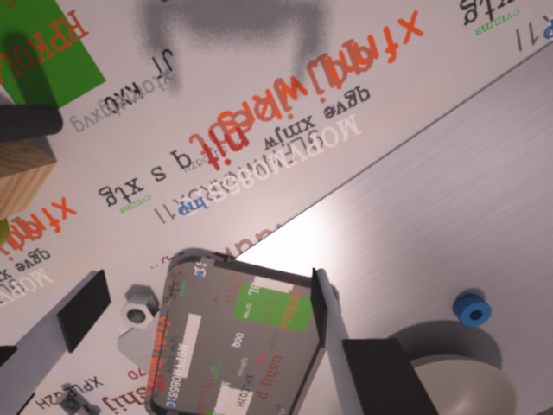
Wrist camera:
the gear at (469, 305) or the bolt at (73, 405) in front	The gear
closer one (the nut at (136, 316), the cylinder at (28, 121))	The cylinder
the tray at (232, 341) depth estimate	27.4 centimeters
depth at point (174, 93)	20.3 centimeters
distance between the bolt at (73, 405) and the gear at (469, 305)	39.2 centimeters
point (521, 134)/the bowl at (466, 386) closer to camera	Point (521, 134)
